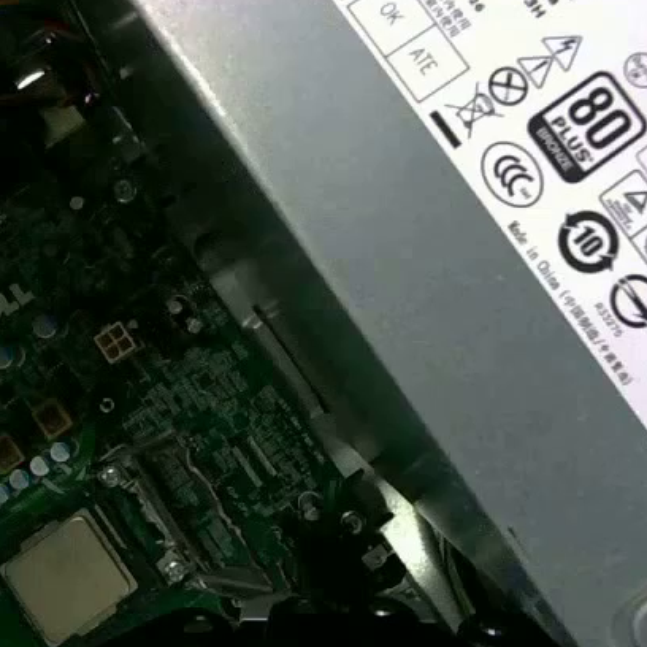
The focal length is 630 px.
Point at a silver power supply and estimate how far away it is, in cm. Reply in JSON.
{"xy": [479, 221], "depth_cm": 6.9}
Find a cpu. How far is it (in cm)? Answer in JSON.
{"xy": [67, 576], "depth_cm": 19.3}
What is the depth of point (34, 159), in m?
0.180
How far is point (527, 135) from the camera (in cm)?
7.0
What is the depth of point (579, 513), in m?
0.067
